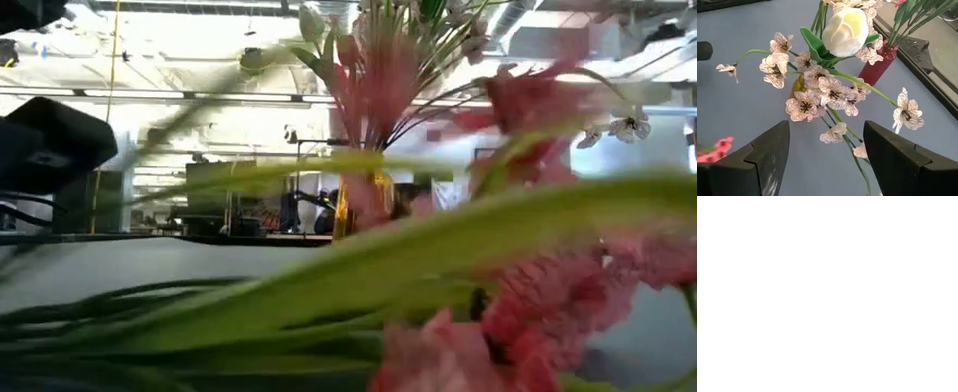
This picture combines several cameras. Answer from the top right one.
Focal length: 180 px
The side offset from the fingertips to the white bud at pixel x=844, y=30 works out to 1.3 centimetres right.
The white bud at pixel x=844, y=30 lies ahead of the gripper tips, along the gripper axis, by 3.8 centimetres.
